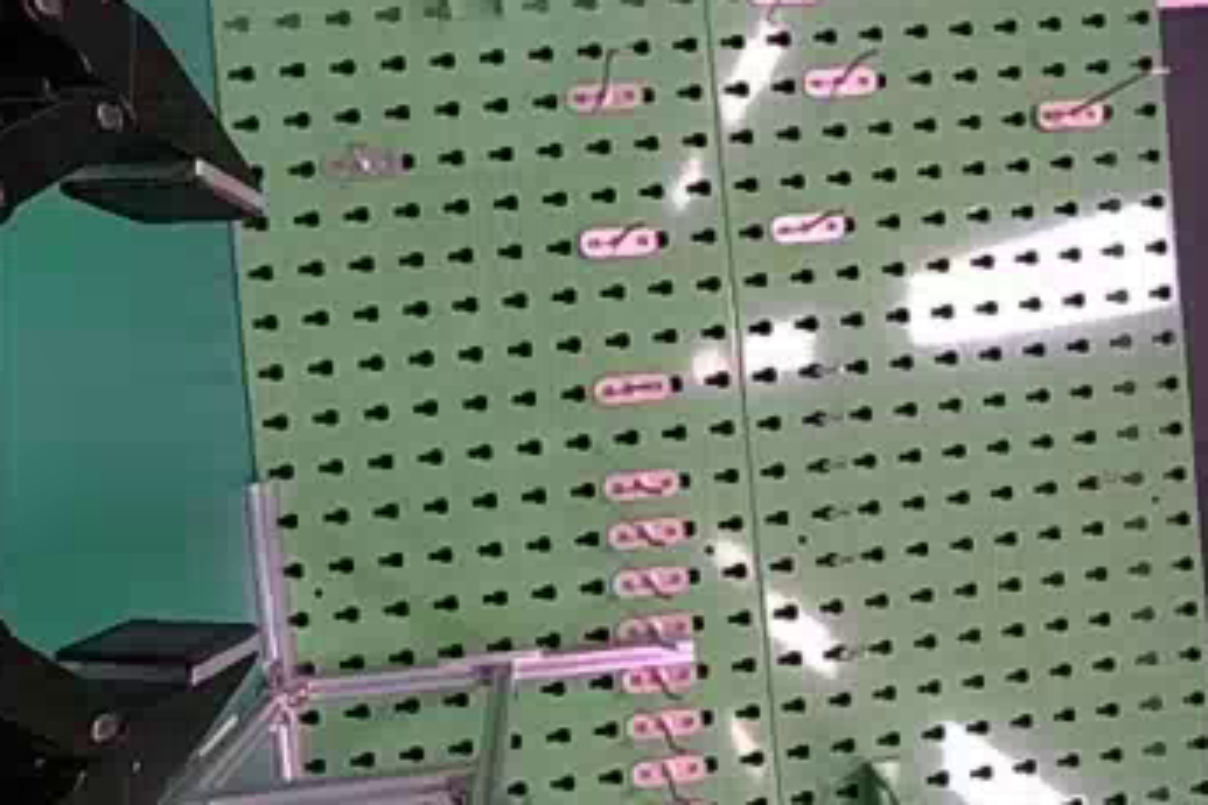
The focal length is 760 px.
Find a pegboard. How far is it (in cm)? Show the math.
Location: (880, 407)
Opposite edges: (253, 413), (1188, 413)
Size in the image = 1188 - 253 = 935 px
Real size: about 99.2 cm
Depth = focal length * real size / size in the image = 760 * 99.2 / 935 = 80.6 cm
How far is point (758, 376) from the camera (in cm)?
79.4
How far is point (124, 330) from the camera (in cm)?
55.4
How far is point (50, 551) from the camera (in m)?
0.452
